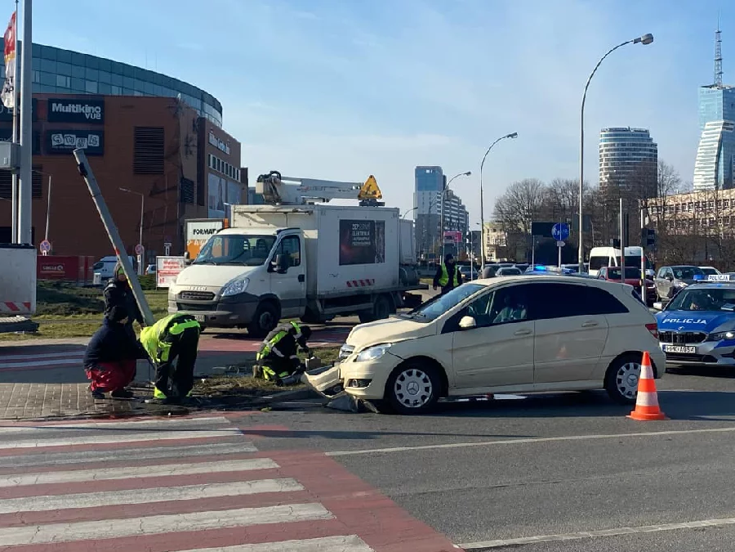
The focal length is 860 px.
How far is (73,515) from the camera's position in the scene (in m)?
6.04

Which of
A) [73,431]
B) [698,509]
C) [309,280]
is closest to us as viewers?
[698,509]

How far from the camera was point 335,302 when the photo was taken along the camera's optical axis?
69.0ft

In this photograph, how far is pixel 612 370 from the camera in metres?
10.9

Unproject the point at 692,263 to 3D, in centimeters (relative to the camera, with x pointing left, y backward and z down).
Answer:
(-2119, -5629, -80)

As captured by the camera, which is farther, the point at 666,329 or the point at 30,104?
the point at 30,104

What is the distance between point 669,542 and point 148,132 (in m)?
66.7

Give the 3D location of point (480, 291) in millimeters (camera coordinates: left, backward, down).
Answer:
(-1402, -10679, 192)

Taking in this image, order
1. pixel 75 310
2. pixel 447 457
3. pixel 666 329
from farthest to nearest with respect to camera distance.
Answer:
pixel 75 310, pixel 666 329, pixel 447 457

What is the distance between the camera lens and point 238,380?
1267cm

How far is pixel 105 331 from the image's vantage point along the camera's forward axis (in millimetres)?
11156

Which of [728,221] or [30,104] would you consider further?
[728,221]

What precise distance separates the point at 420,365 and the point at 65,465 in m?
4.23

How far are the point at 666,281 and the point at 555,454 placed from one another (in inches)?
1201

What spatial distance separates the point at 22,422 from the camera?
33.0 feet

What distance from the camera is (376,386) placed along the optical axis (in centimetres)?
1006

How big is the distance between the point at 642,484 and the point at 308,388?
5.73m

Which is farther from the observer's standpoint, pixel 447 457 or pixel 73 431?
pixel 73 431

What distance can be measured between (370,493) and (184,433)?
323cm

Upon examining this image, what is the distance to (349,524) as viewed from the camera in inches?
229

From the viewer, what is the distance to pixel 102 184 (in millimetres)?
67402

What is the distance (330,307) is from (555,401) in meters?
9.90

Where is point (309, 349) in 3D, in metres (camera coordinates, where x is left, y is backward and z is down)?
(0.99, -14.58, 1.25)
